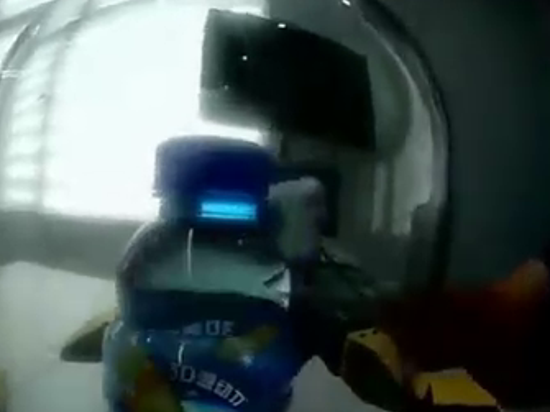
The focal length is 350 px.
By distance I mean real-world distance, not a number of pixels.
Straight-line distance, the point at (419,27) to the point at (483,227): 0.84 meters.
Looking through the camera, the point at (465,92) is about 1.21 meters away.
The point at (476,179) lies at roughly 1.18 meters from the camera.
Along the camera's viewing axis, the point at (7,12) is 1.47 meters out.
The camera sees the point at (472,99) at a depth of 1.21 meters.
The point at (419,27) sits 1.26 meters from the camera.
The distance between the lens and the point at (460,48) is 1.23 meters.
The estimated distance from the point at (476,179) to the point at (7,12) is 2.71 meters.
